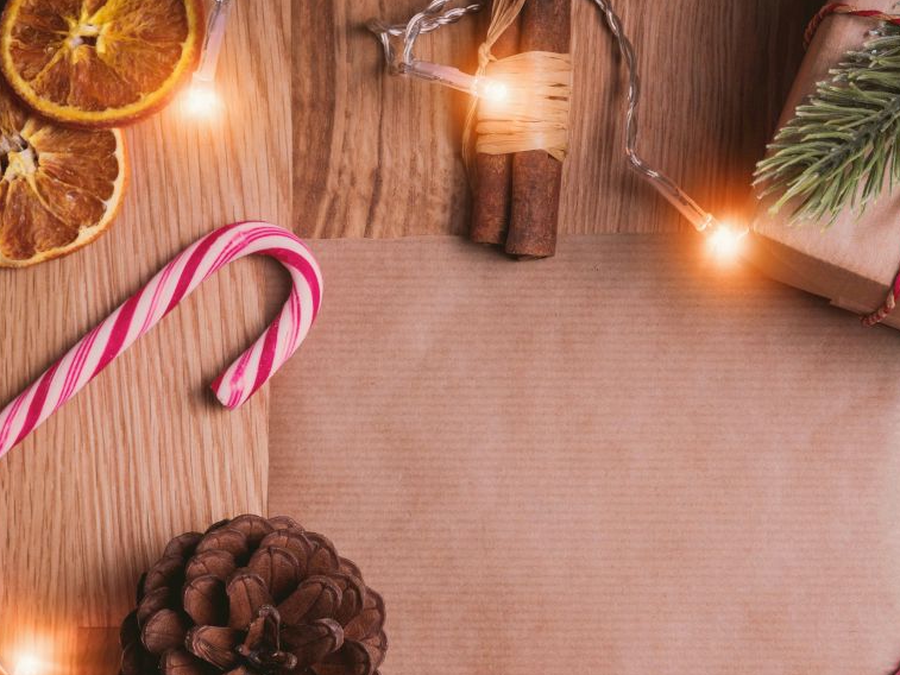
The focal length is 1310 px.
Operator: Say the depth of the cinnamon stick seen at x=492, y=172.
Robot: 0.363 metres from the camera.
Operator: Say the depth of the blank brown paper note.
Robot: 0.371 metres from the camera.
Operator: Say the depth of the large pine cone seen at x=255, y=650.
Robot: 0.323 metres from the camera.
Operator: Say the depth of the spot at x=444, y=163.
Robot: 0.374 metres from the camera.
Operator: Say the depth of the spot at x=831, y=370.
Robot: 0.370 metres from the camera.
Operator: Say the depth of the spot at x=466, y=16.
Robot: 0.372 metres from the camera.
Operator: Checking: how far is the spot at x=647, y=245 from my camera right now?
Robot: Roughly 0.373 metres from the viewpoint.
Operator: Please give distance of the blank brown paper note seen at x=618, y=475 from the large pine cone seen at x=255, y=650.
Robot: My estimate is 0.111 metres.
